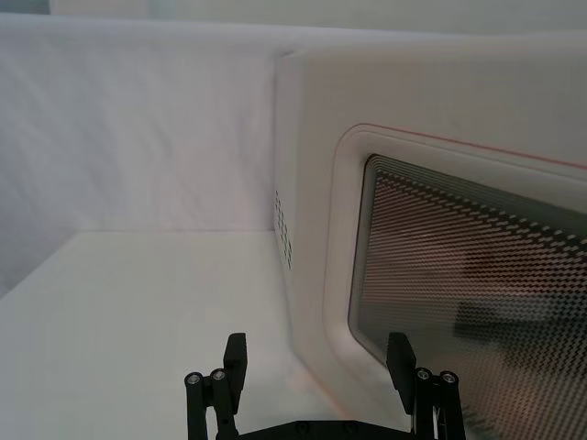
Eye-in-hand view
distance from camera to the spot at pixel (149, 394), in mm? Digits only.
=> 288
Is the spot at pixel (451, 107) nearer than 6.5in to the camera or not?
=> yes
